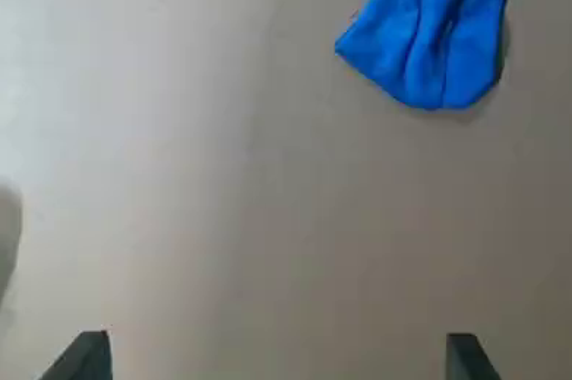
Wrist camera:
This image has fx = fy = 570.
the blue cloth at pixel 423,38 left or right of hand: right
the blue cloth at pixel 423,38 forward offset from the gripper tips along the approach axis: 39.9 cm
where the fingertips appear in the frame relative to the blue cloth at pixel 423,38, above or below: below
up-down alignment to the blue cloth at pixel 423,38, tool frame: up by 10.6 cm
